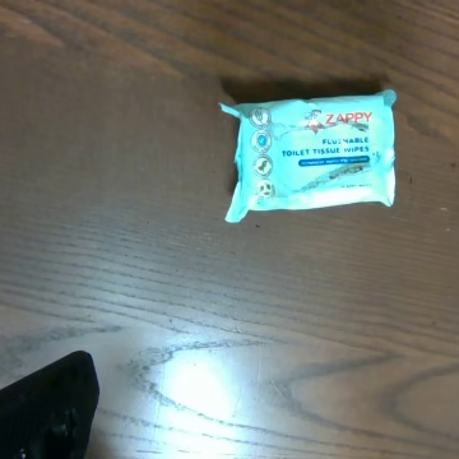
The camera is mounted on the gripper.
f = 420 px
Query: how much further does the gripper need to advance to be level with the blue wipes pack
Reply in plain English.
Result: Along where the gripper points, the separation between its tips and the blue wipes pack is 7.8 inches.
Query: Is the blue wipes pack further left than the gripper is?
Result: No.
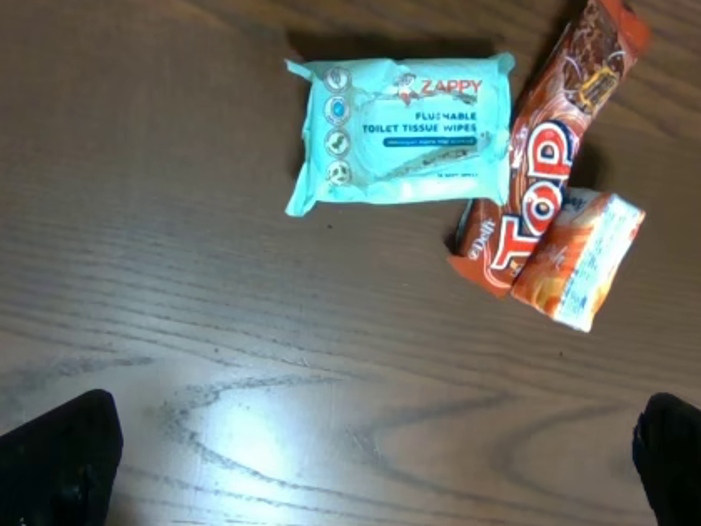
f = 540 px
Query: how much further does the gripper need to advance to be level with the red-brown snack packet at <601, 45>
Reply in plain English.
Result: Along where the gripper points, the separation between its tips and the red-brown snack packet at <601, 45> is 9.3 inches.
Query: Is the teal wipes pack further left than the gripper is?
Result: No.
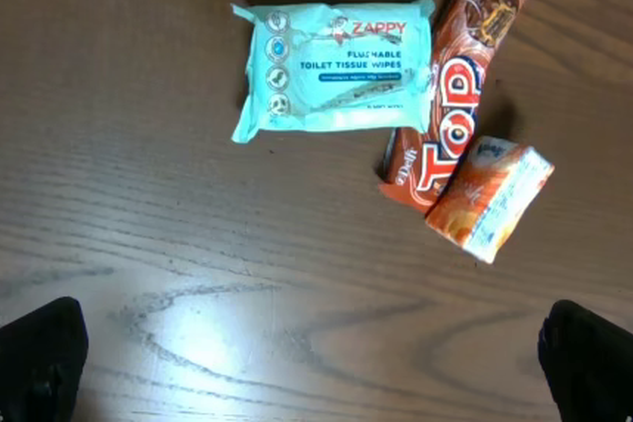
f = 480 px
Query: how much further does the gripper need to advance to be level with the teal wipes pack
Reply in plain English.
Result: Along where the gripper points, the separation between its tips and the teal wipes pack is 7.9 inches.
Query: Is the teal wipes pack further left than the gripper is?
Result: No.
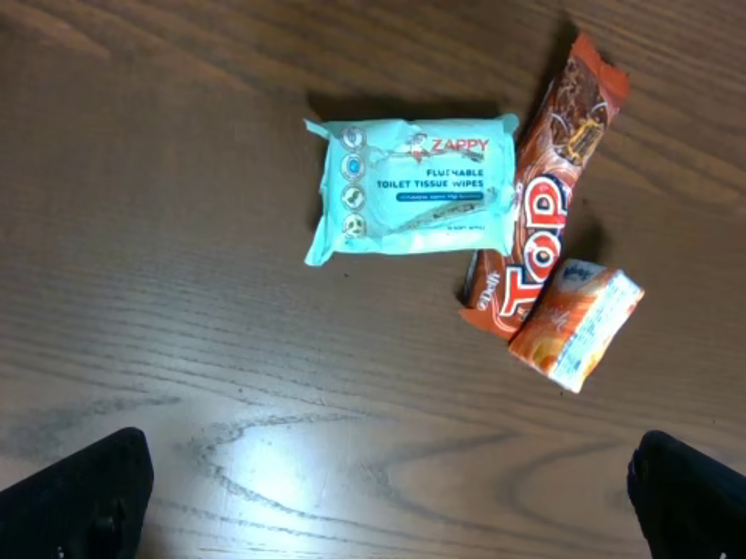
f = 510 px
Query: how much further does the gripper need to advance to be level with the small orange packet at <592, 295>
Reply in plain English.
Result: Along where the gripper points, the separation between its tips and the small orange packet at <592, 295> is 7.1 inches.
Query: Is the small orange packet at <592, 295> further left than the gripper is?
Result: No.
